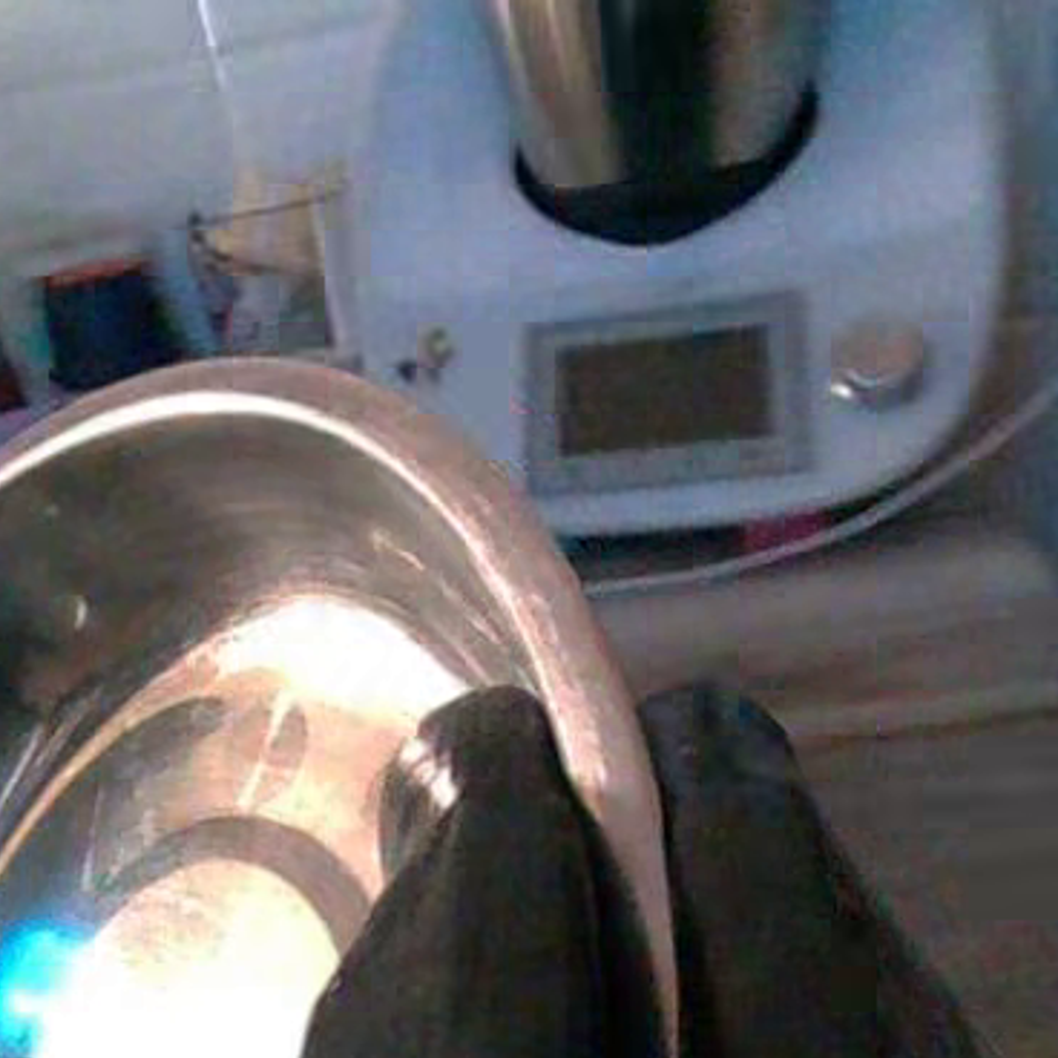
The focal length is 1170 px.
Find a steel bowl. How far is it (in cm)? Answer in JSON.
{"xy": [27, 884], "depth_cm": 17.4}
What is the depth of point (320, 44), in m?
0.681
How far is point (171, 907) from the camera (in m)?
0.158
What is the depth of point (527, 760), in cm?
8.1
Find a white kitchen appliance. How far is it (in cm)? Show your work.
Location: (774, 360)
Opposite edges: (357, 267), (1004, 267)
Size in pixels = 1004 - 357 = 647 px
Real size: about 27.1 cm
Depth = focal length * real size / size in pixels = 1170 * 27.1 / 647 = 49.0 cm
